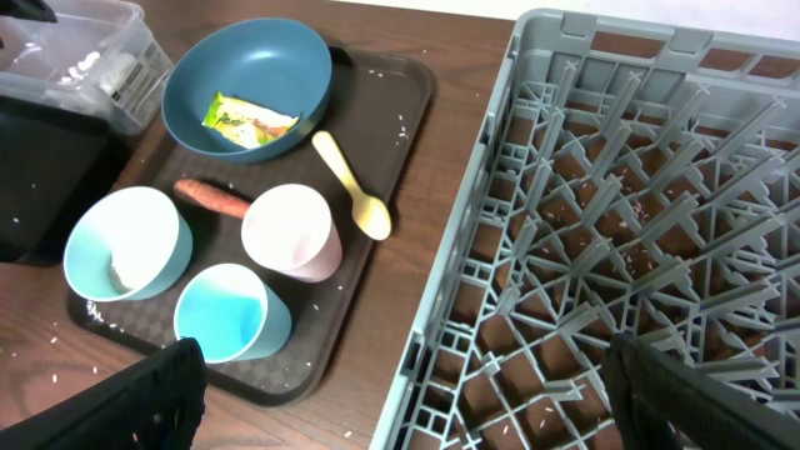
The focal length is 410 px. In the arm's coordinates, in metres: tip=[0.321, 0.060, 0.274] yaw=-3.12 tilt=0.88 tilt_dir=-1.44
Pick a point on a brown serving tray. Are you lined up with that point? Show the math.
Brown serving tray: pixel (384, 85)
Spot straight below the gripper: (440, 404)
Gap right in the picture: about -0.053 m
Gap up in the picture: about 0.354 m
Picture right, in the arm's axes = (cos(yaw), sin(yaw)) = (cos(-3.12), sin(-3.12)) = (-1.000, -0.022)
Picture up, in the arm's axes = (-sin(yaw), cos(yaw)) = (0.022, -1.000)
Move = gap right * picture right + gap up * picture up = -0.053 * (-1.000, -0.022) + 0.354 * (0.022, -1.000) = (0.061, -0.353) m
Target = tip + move = (0.321, 0.060) + (0.061, -0.353) = (0.382, -0.293) m
Length of the move = sqrt(0.061^2 + (-0.353)^2) = 0.358 m
Lined up (within 0.02 m)? 0.358 >= 0.02, so no
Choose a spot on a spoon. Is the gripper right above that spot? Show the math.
Spoon: pixel (370, 213)
Spot straight below the gripper: (440, 404)
Gap right in the picture: about -0.061 m
Gap up in the picture: about 0.173 m
Picture right, in the arm's axes = (cos(yaw), sin(yaw)) = (cos(-3.12), sin(-3.12)) = (-1.000, -0.022)
Picture up, in the arm's axes = (-sin(yaw), cos(yaw)) = (0.022, -1.000)
Move = gap right * picture right + gap up * picture up = -0.061 * (-1.000, -0.022) + 0.173 * (0.022, -1.000) = (0.065, -0.172) m
Target = tip + move = (0.321, 0.060) + (0.065, -0.172) = (0.386, -0.112) m
Length of the move = sqrt(0.065^2 + (-0.172)^2) = 0.184 m
Lined up (within 0.02 m)? 0.184 >= 0.02, so no
